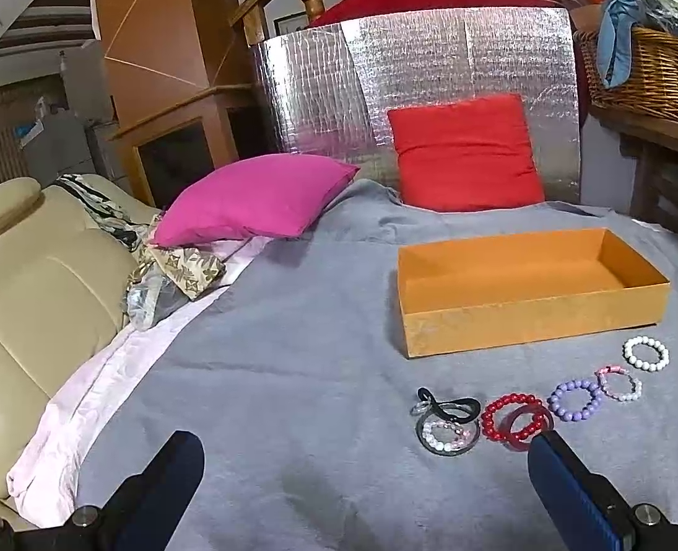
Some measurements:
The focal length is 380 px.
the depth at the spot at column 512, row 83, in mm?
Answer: Around 985 millimeters.
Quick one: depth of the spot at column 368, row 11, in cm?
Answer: Maybe 98.2 centimeters.
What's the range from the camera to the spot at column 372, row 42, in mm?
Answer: Close to 1021 millimeters.
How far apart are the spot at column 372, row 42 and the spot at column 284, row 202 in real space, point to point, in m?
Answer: 0.695 meters or so.
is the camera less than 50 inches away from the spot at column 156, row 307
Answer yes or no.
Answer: yes
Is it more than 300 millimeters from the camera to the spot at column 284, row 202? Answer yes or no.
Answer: yes
